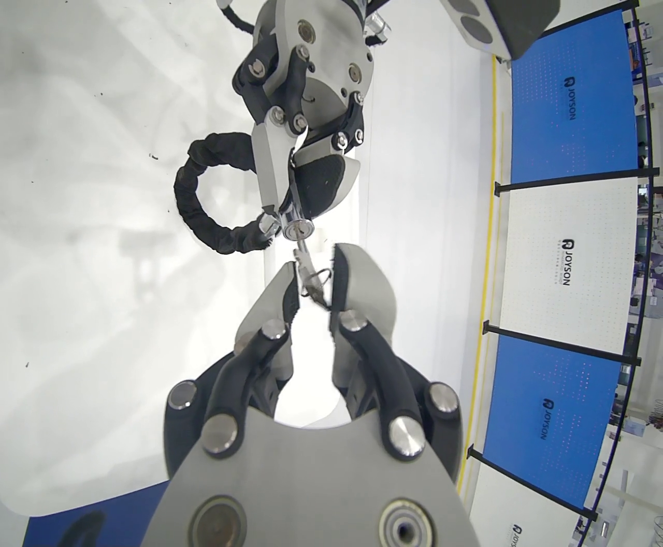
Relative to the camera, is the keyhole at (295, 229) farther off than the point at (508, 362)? no
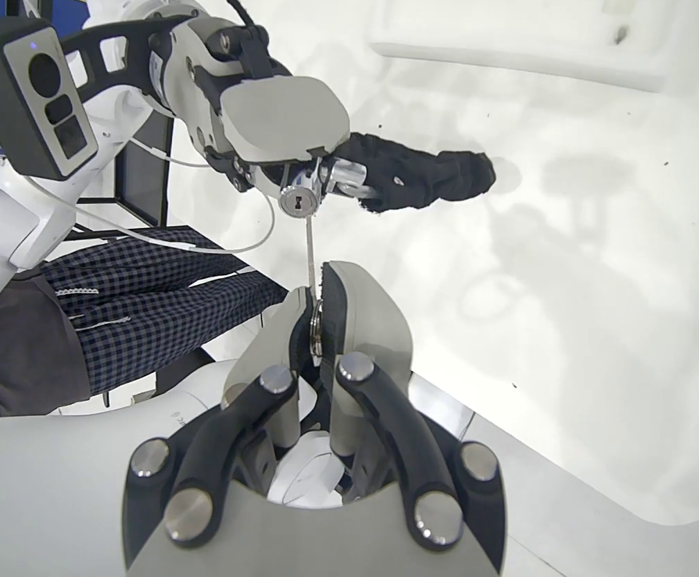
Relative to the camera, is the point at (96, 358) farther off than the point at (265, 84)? yes
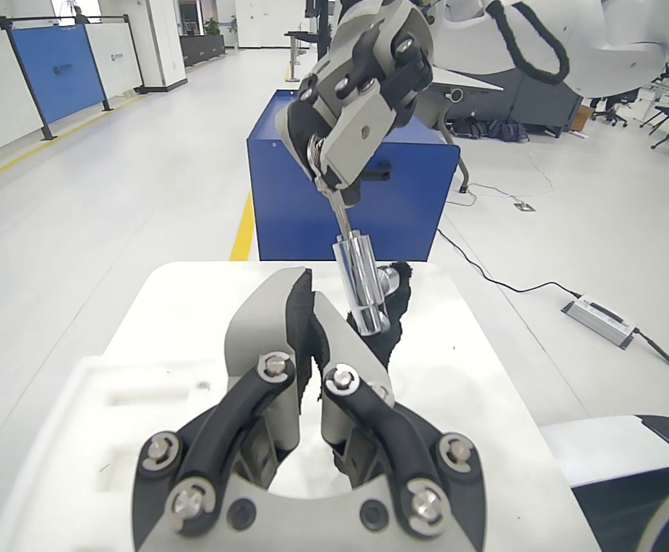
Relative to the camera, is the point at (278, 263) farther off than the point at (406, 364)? yes
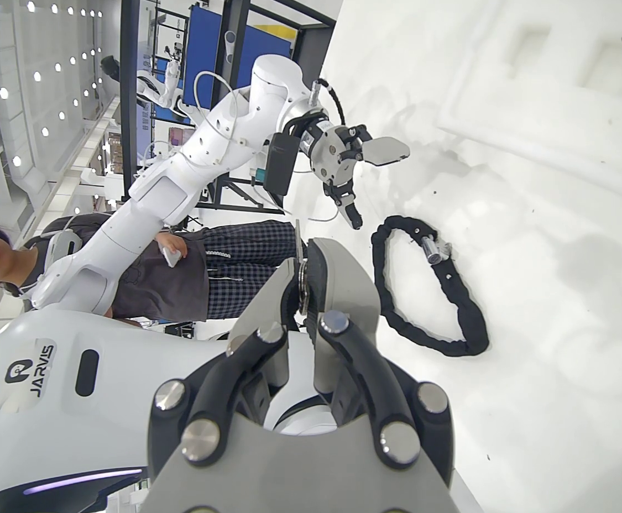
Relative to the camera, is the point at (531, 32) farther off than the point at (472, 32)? no
